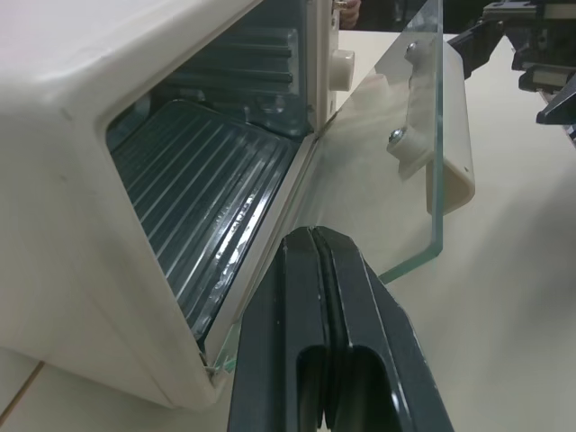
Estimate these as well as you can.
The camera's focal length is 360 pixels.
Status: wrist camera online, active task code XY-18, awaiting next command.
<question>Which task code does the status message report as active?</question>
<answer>The active task code is XY-18.</answer>
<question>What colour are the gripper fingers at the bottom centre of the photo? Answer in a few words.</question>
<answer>Black</answer>
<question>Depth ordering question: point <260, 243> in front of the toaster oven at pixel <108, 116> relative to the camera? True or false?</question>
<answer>false</answer>
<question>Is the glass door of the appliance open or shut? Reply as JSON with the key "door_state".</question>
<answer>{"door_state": "open"}</answer>
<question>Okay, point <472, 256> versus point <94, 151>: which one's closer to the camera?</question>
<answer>I'd say point <94, 151>.</answer>
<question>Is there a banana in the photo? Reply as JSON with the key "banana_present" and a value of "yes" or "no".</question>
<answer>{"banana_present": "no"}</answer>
